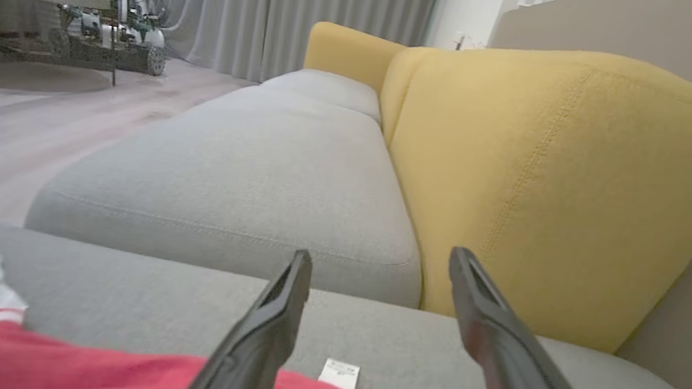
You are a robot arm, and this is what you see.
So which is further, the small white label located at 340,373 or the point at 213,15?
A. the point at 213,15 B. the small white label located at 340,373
A.

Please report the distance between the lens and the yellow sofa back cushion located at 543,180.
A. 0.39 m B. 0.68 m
A.

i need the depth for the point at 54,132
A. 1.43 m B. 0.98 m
A.

